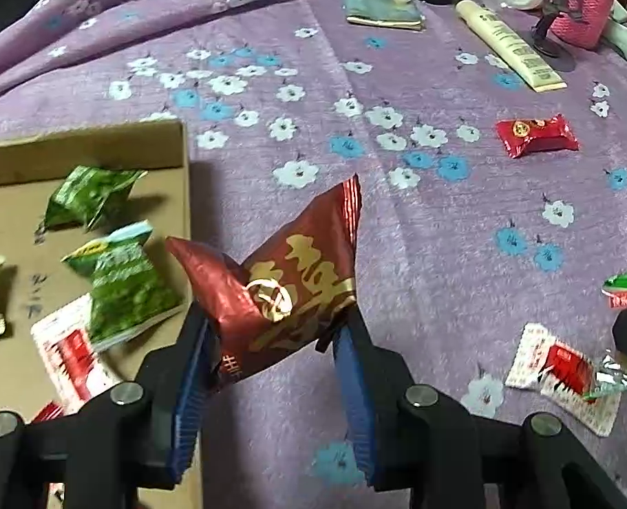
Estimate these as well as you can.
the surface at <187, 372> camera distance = 8.7 cm
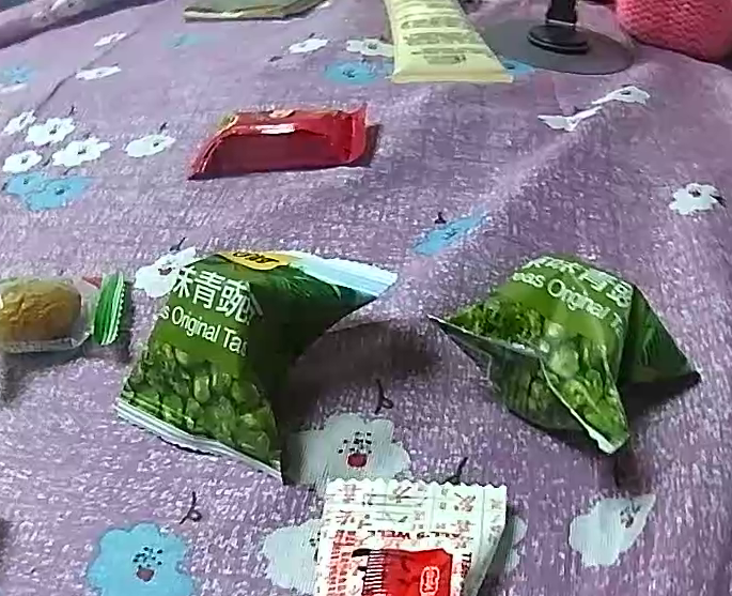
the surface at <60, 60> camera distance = 37.5 cm
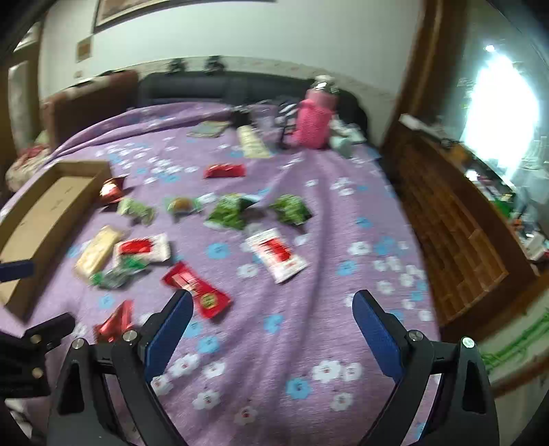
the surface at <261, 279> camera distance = 21.0 cm
